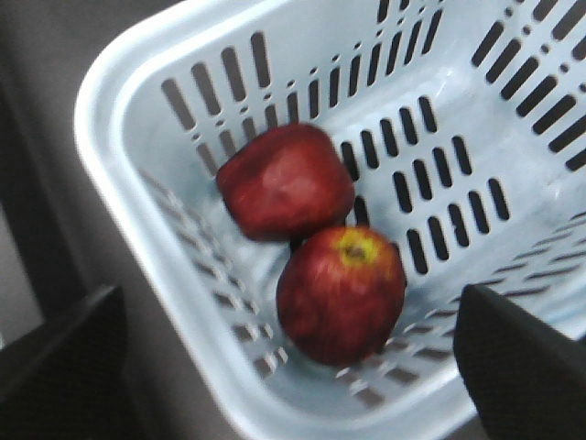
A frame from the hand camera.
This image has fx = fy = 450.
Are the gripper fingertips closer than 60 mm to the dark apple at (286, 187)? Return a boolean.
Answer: False
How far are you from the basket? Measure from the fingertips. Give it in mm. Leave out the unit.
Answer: 286
